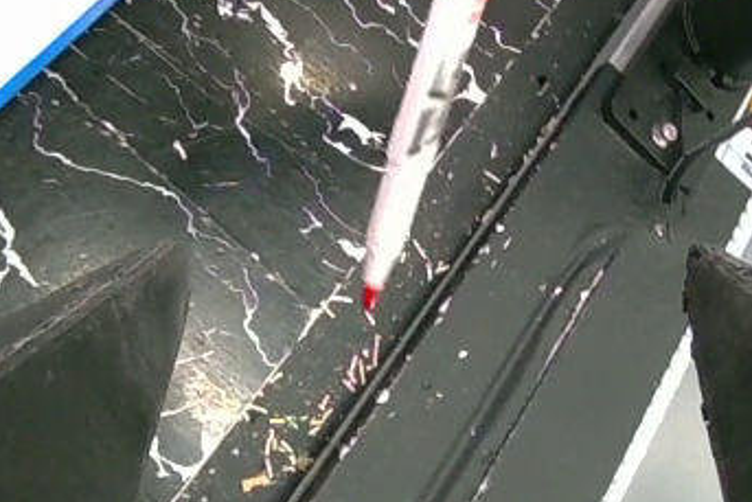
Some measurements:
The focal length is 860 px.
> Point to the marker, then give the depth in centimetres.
(x=433, y=66), 17.2 cm
